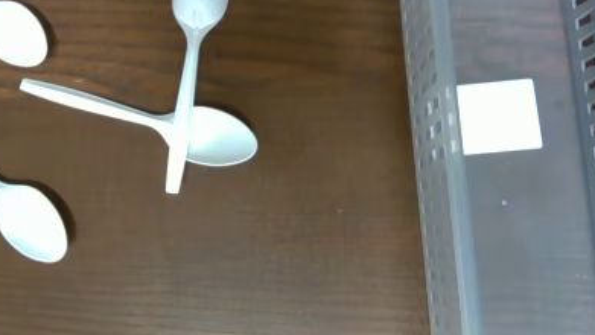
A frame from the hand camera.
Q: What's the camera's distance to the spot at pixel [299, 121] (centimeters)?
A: roughly 32.8 centimeters
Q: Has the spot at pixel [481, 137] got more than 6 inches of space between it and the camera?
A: yep
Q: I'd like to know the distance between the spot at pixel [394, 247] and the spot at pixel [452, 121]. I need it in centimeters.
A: roughly 11.0 centimeters
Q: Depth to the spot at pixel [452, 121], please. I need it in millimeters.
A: roughly 239 millimeters
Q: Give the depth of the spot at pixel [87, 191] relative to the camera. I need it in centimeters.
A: roughly 31.1 centimeters
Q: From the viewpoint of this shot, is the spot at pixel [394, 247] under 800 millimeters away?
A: yep
